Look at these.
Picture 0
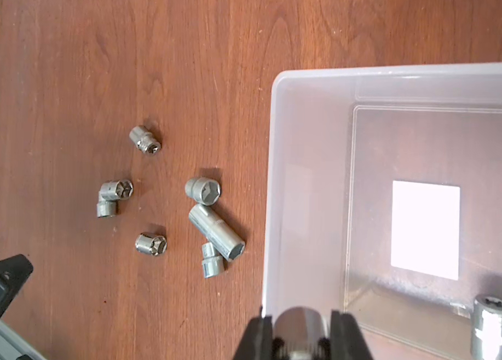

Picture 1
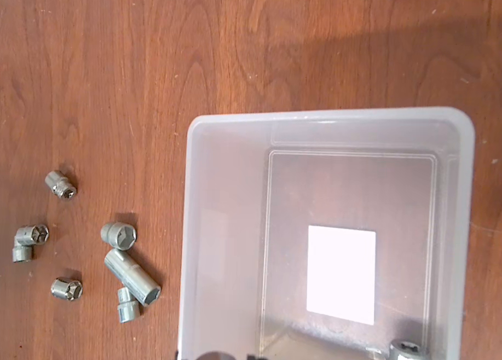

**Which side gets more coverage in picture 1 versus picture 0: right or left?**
Right

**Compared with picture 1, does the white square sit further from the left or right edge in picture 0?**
Left

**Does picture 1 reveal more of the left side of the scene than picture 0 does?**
No

